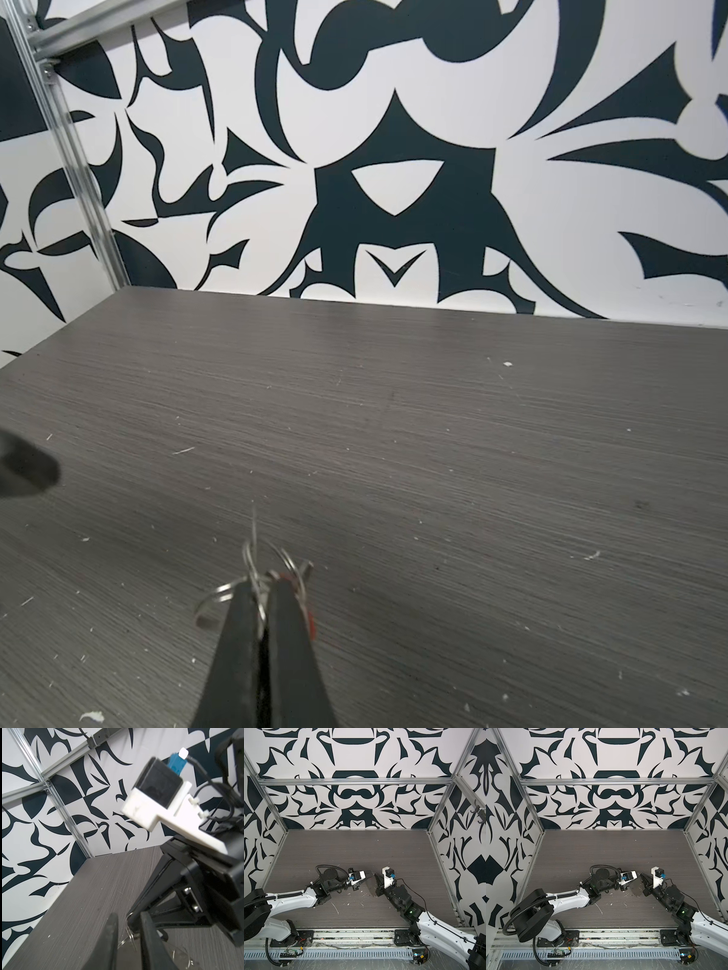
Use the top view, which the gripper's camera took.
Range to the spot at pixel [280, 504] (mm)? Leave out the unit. 342
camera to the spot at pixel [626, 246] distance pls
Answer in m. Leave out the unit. 0.531
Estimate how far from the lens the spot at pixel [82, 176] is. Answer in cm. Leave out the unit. 66.7
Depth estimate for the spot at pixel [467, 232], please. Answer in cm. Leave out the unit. 55.9
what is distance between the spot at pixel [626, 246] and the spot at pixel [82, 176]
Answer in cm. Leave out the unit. 83.9
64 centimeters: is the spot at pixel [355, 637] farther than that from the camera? no
